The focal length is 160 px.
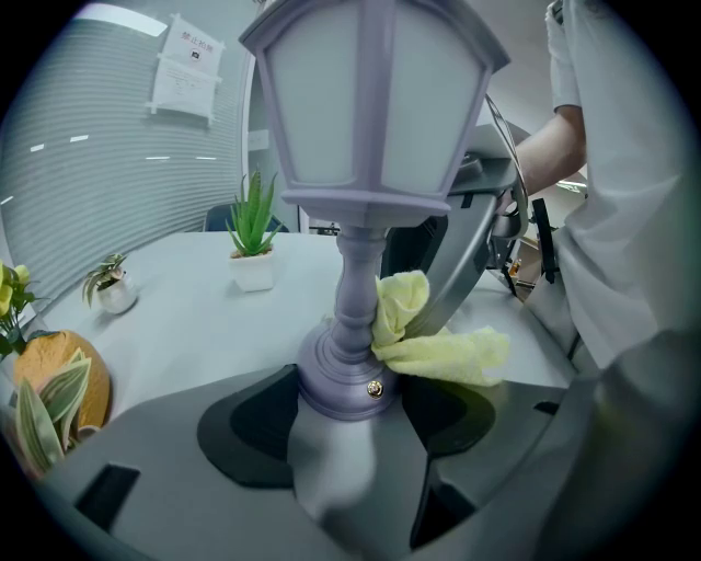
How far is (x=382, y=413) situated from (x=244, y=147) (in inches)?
49.66

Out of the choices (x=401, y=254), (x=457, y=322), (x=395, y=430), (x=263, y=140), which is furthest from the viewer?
(x=263, y=140)

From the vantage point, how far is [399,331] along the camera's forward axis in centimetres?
8.6

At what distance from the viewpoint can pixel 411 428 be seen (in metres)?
0.076

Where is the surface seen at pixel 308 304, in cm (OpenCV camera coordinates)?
(-4.6, 2.4, 17.3)

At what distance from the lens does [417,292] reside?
0.072 metres

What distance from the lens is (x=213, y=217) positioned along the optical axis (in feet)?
1.856

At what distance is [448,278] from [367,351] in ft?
0.213

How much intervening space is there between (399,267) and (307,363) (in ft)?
0.333

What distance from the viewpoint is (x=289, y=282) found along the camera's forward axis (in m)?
0.208

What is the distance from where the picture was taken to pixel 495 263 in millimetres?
125

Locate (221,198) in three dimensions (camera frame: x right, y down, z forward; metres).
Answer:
(-0.682, -0.438, 0.682)

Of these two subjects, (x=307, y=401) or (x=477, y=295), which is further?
(x=477, y=295)

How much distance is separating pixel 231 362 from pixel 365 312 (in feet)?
0.373

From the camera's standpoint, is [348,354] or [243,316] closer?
[348,354]

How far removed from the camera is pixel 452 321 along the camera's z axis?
0.163 meters

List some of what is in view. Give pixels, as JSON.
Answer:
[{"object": "cloth", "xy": [440, 356]}]

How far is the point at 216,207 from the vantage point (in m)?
0.589
